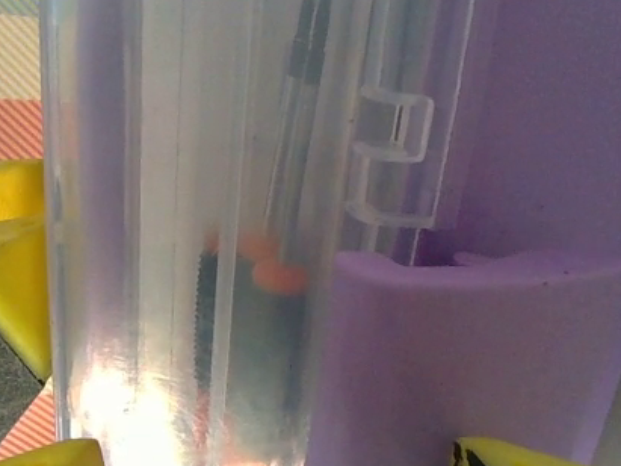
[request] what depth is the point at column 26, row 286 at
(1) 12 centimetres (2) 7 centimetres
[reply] 1
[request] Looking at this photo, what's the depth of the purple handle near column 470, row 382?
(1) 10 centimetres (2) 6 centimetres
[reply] 1
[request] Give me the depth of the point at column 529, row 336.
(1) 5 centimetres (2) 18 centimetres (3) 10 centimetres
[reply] 3
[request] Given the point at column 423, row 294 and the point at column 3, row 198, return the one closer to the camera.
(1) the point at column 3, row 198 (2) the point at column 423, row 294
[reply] 2
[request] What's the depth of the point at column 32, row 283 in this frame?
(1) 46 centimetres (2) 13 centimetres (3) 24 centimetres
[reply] 2
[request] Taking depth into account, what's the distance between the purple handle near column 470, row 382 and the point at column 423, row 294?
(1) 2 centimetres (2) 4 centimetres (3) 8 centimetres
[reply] 1
